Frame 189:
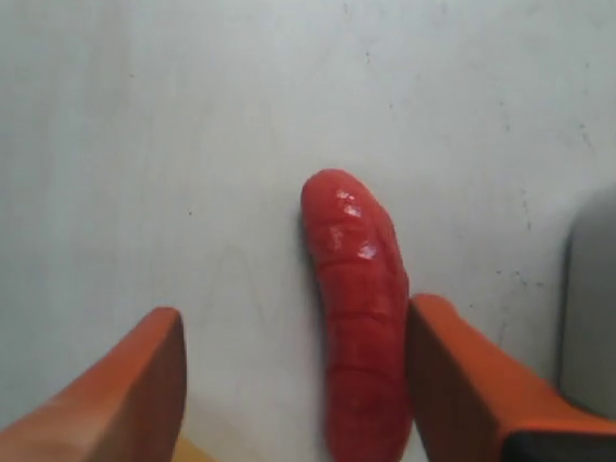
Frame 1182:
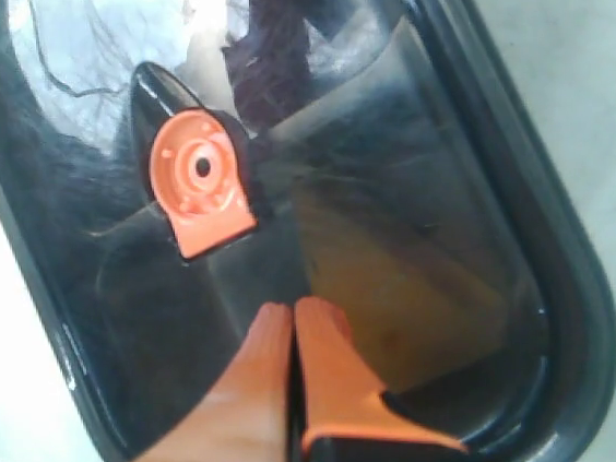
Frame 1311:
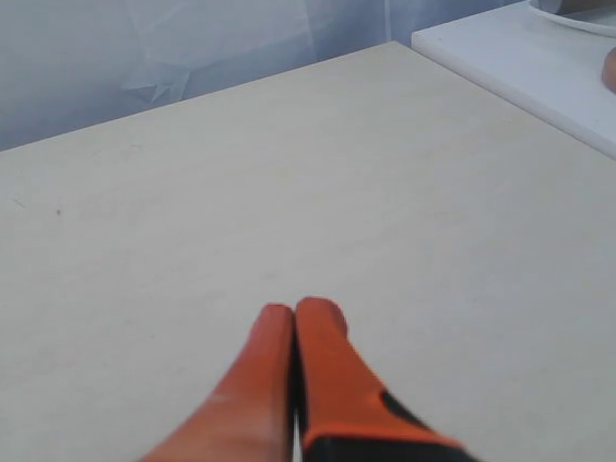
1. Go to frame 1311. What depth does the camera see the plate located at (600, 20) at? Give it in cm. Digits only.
62.3
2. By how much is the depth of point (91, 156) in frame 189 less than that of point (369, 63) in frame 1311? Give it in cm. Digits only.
46.6
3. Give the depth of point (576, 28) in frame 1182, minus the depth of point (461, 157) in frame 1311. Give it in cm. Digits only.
-33.7
